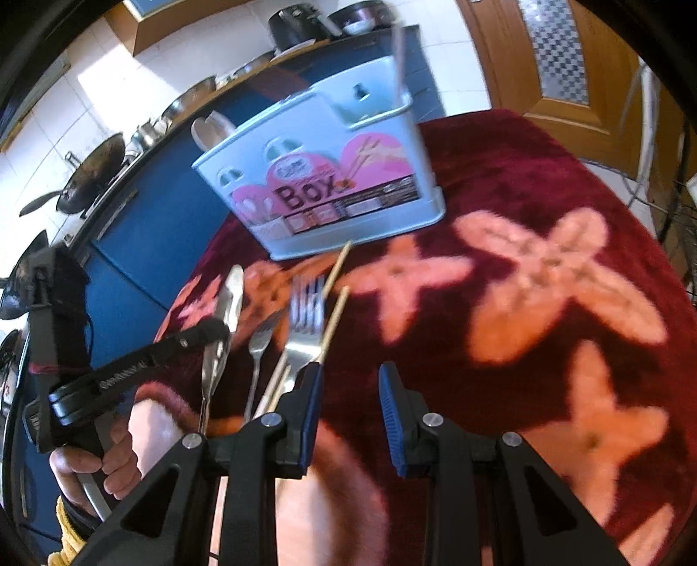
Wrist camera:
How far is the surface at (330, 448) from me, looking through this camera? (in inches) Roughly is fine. 5 in.
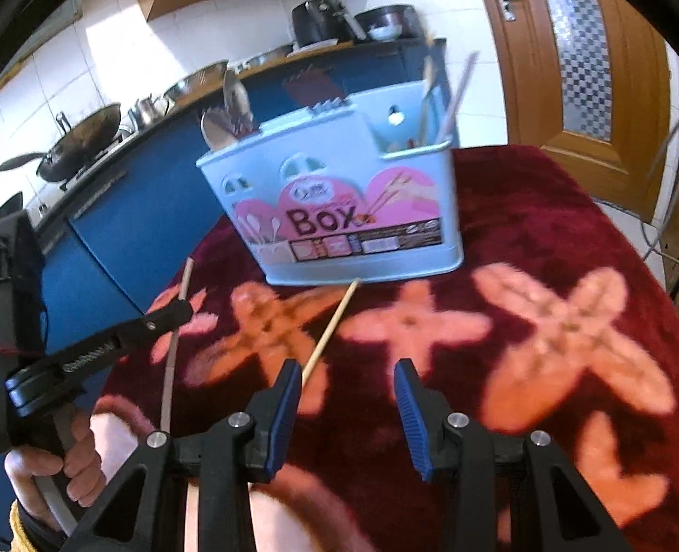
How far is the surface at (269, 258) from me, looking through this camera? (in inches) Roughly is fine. 10 in.
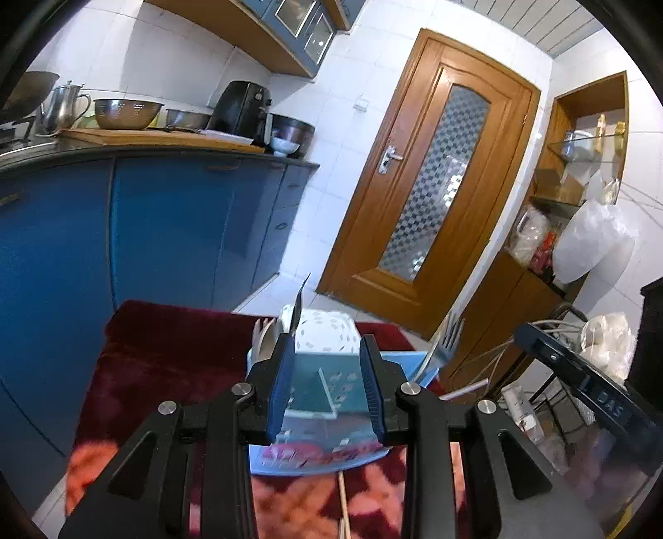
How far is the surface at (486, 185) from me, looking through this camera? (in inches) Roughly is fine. 49 in.
